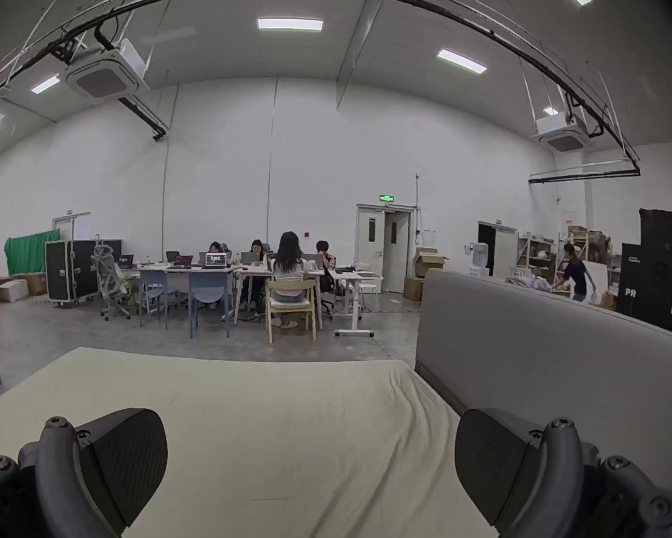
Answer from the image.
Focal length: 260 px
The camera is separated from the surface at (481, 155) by 5.86 m.
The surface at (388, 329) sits 3.55 m from the camera.
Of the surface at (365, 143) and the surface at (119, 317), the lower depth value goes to the surface at (119, 317).
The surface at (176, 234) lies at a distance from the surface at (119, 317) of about 2.78 m.
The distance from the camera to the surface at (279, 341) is 2.91 m.
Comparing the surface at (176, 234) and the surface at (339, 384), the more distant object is the surface at (176, 234).
